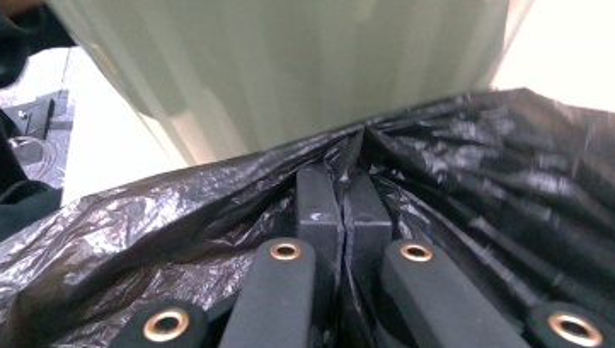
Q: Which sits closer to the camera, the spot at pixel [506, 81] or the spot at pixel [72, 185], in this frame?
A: The spot at pixel [72, 185].
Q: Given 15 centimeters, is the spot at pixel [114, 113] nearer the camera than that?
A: No.
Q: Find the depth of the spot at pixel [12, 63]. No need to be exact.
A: Approx. 32 centimeters.
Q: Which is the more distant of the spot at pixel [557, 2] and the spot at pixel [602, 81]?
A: The spot at pixel [557, 2].
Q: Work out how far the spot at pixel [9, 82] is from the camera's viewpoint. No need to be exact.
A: Approx. 32 centimeters.
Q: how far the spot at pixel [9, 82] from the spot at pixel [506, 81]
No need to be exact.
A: Approx. 42 centimeters.
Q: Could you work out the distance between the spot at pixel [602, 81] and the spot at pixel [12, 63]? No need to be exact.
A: Approx. 48 centimeters.
